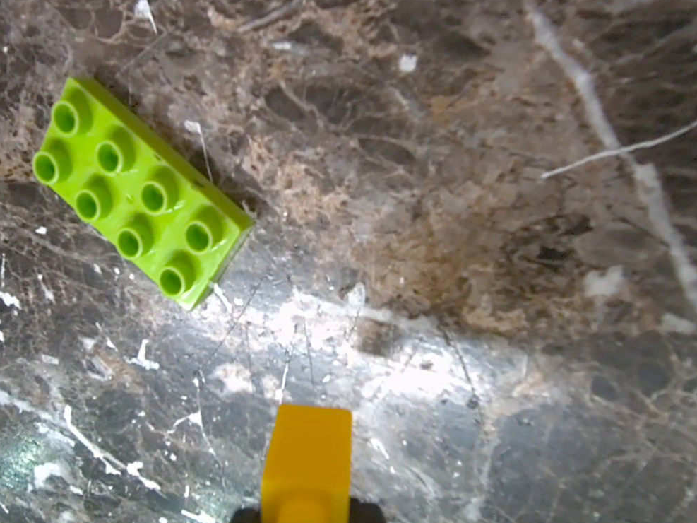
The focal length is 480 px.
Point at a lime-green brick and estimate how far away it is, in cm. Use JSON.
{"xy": [108, 166], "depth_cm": 13.3}
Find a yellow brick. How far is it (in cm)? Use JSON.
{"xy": [306, 478], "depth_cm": 8.4}
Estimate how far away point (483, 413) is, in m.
0.13
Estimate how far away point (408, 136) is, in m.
0.12
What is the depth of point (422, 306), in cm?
13.0
